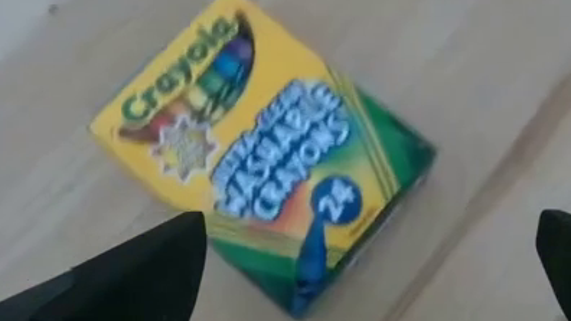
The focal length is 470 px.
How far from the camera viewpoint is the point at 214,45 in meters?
0.17

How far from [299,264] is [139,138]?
69 millimetres

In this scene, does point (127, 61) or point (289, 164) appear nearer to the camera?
point (289, 164)

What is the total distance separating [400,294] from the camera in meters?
0.17

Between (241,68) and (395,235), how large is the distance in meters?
0.08

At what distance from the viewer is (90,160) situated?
0.623 ft

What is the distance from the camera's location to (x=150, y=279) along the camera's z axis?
0.09m

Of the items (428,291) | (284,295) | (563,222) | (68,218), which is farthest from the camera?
(68,218)

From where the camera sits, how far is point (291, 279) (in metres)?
0.14

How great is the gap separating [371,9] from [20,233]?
16.4 cm

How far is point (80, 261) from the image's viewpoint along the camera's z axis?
0.18 m

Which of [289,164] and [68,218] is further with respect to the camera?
[68,218]

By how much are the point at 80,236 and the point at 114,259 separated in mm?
111

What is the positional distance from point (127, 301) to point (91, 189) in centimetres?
12.0

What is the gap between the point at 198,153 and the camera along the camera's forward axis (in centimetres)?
15.8

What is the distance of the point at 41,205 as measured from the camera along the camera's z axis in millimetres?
187

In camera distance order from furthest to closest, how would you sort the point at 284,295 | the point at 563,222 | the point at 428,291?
the point at 428,291, the point at 284,295, the point at 563,222

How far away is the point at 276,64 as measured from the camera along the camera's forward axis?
0.16 metres

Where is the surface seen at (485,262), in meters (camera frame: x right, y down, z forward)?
(0.074, 0.038, 0.165)

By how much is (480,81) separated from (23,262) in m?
0.19

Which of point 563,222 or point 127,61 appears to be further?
point 127,61

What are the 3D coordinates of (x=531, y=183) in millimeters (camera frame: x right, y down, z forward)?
(95, 9, 171)

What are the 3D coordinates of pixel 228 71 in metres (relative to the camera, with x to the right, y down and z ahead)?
(-0.019, -0.031, 0.165)
